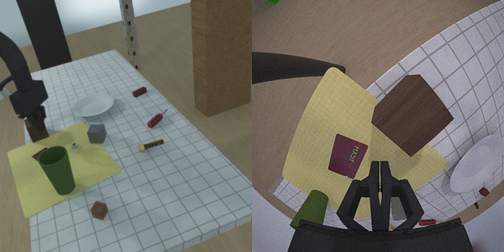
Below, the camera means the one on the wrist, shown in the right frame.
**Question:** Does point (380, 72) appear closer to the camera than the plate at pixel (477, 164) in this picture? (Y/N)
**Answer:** N

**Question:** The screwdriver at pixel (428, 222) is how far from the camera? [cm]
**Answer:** Roughly 29 centimetres.

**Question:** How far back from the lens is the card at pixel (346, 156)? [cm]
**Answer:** It's roughly 20 centimetres from the lens.

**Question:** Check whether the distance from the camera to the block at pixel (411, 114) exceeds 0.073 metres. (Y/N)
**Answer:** Y

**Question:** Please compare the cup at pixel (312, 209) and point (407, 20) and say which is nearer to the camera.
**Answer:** Looks like the cup at pixel (312, 209).

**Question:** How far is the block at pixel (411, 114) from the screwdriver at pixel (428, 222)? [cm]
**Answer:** Somewhere around 39 centimetres.

